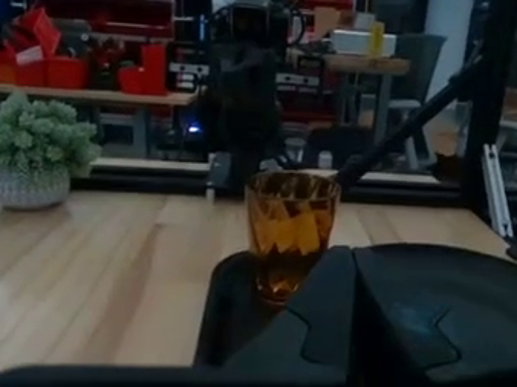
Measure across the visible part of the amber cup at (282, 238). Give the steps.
Actual span ~ 12.6 cm
Edge pixels: (270, 301), (296, 174)
Span in pixels = sqrt((296 - 270)**2 + (301 - 174)**2) = 130 px
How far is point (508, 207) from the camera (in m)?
0.795
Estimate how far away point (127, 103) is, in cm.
213.5
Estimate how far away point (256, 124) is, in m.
0.727
